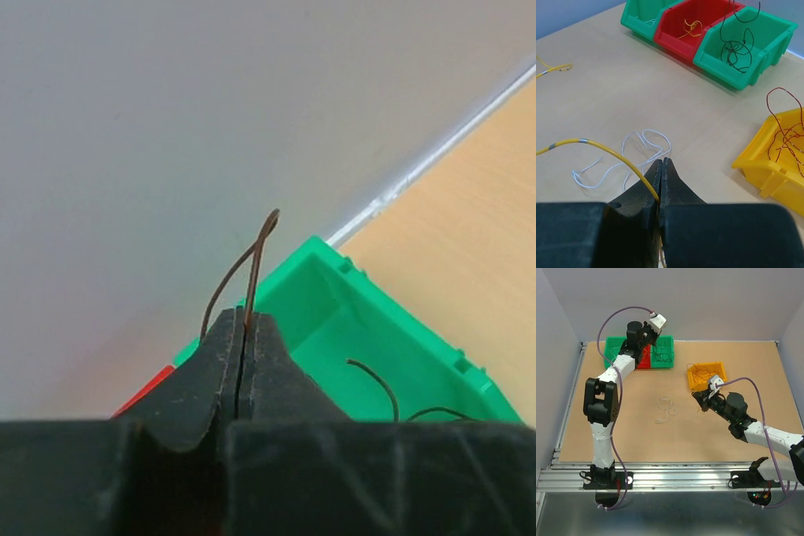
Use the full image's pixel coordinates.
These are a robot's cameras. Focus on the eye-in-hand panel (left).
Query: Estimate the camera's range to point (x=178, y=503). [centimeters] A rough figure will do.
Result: It's 5 cm away.
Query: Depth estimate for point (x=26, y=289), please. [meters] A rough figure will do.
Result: 0.30 m from the camera.
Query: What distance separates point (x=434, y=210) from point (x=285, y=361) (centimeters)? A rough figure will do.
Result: That's roughly 34 cm.
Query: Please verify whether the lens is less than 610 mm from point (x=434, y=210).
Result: yes
